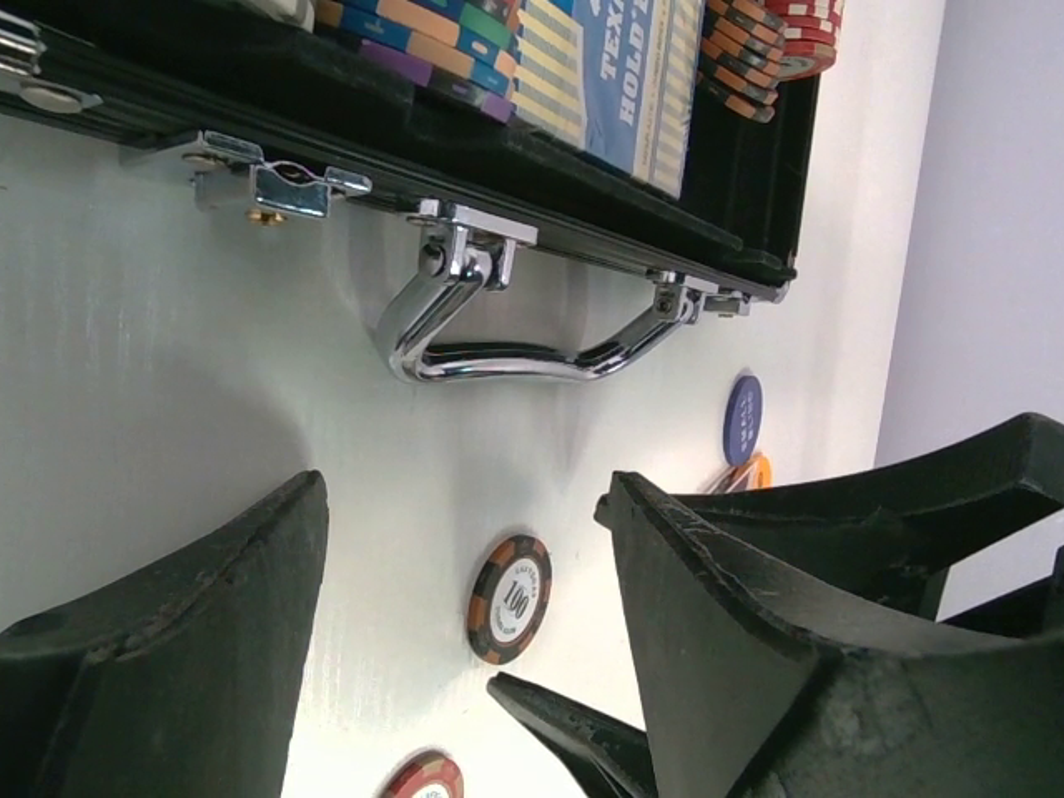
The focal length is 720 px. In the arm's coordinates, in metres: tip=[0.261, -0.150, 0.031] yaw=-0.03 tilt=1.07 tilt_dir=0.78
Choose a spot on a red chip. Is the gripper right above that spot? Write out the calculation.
Red chip: at (428, 768)
Where the gripper would land: (371, 463)
Gap right in the image ≈ 0.017 m
Gap up in the image ≈ -0.092 m
Image right, in the arm's axes = (cos(yaw), sin(yaw)) = (cos(-0.03), sin(-0.03)) = (1.000, -0.030)
Image up, in the arm's axes = (-sin(yaw), cos(yaw)) = (0.030, 1.000)
Move = gap right × image right + gap up × image up = 0.017 × (1.000, -0.030) + (-0.092) × (0.030, 1.000) = (0.014, -0.093) m
New position = tip + move = (0.261, -0.150) + (0.014, -0.093) = (0.275, -0.243) m
Distance to move = √(0.014² + (-0.093)²) = 0.094 m
Lined up (within 0.02 m)? 0.094 ≥ 0.02, so no
